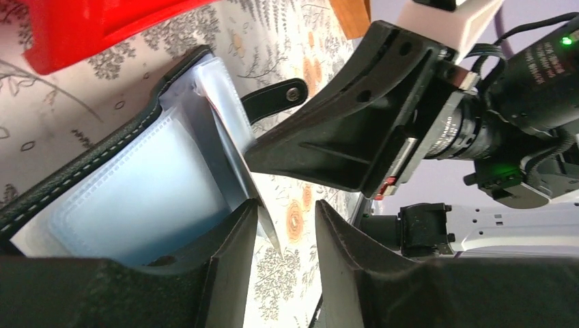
How do point (433, 16) and point (270, 118) compare, which is closer to the camera?
Answer: Point (433, 16)
Judge whether point (334, 55) lies more than 30in away from the camera.
Answer: No
For point (416, 132) and point (324, 238), which is farther from the camera?
Answer: Point (416, 132)
How much further from the lens than point (295, 193) is point (515, 233)?
Answer: About 4.4in
